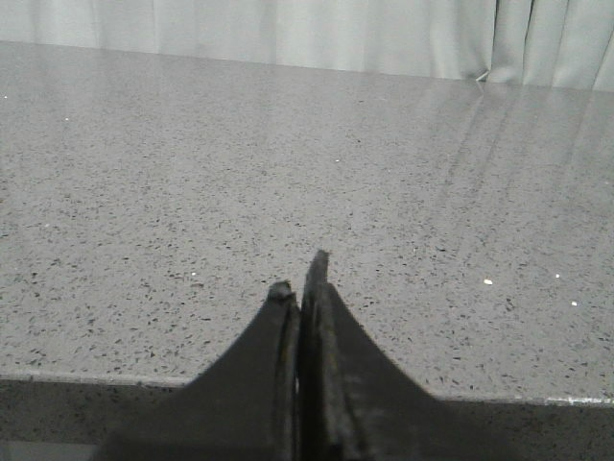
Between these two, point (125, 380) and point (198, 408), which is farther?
point (125, 380)

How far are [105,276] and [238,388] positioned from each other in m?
0.193

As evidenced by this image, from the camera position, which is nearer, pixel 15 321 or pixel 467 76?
pixel 15 321

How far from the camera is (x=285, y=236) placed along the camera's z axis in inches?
11.28

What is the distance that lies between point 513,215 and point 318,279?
265 millimetres

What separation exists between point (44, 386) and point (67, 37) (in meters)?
0.703

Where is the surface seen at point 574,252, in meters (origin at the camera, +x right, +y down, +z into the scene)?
(0.167, 0.027, 0.298)

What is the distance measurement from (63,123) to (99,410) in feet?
1.065

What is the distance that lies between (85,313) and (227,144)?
0.765 ft

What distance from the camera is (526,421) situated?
7.56 inches

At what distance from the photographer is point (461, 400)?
0.617ft

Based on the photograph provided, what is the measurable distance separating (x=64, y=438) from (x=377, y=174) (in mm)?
278

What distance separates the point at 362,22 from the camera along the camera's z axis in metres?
0.727

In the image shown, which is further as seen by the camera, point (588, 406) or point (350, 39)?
point (350, 39)

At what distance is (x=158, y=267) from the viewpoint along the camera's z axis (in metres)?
0.248

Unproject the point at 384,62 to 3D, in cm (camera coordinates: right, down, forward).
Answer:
(12.2, -23.4, 75.6)

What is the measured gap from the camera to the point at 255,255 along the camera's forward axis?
0.266 meters

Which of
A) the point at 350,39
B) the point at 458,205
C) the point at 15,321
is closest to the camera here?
the point at 15,321

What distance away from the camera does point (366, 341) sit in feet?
0.286

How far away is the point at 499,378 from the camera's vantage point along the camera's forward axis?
0.651ft

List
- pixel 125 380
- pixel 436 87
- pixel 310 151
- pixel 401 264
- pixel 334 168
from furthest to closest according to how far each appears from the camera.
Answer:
pixel 436 87
pixel 310 151
pixel 334 168
pixel 401 264
pixel 125 380

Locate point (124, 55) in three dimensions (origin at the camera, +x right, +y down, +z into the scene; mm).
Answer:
(-278, -232, 717)

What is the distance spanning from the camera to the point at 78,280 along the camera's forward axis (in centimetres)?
23.3
